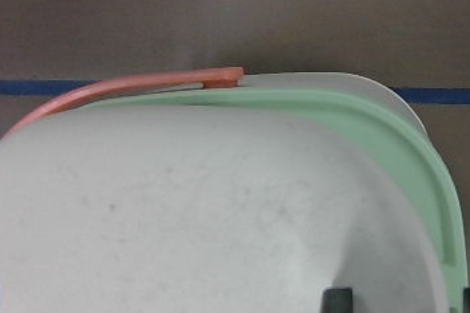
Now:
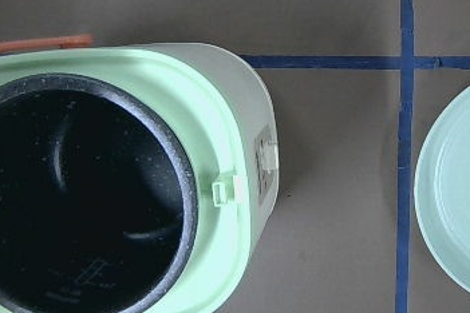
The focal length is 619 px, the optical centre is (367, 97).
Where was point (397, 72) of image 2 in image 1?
out of view
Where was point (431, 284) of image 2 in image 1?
out of view
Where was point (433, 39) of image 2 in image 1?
out of view
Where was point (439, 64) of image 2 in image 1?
out of view
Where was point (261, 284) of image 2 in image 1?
out of view
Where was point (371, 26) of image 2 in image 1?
out of view
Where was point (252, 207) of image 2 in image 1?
out of view
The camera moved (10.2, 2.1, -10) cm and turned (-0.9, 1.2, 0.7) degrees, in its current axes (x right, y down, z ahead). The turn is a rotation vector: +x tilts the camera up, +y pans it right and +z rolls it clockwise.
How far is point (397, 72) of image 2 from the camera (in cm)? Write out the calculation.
Match in image 1: out of view, so can't triangulate
Depth ≈ 49.1 cm
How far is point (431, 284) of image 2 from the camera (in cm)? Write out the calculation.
Match in image 1: out of view, so can't triangulate
Depth ≈ 51.5 cm
